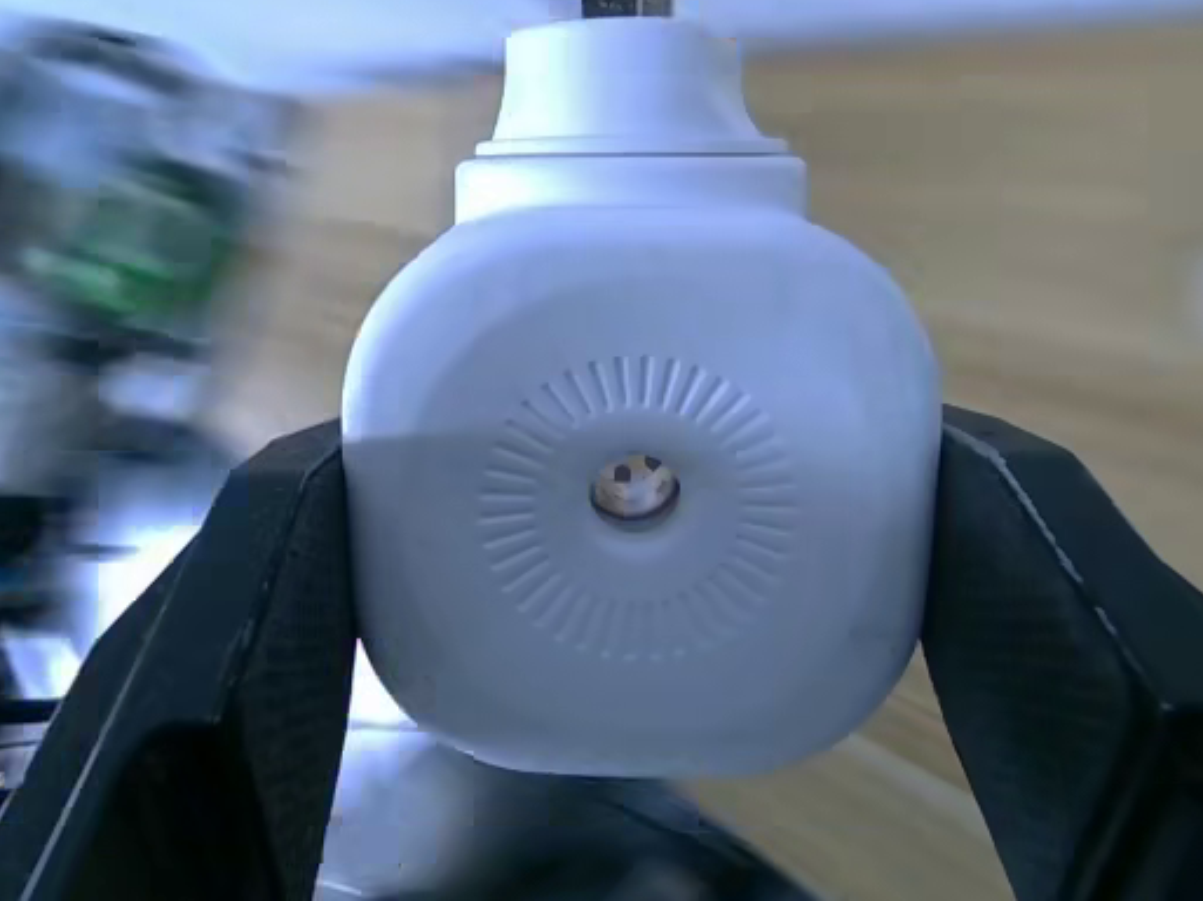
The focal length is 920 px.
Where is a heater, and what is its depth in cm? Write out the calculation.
Location: (643, 482)
Endpoints: (364, 322), (918, 322)
Size in pixels = 918 − 364 = 554 px
True size ≈ 5.1 cm
Distance from the camera = focal length × true size ÷ size in pixels = 920 × 5.1 ÷ 554 = 8.5 cm
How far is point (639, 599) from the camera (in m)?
0.087
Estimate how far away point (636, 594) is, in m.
0.087
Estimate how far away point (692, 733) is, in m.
0.088
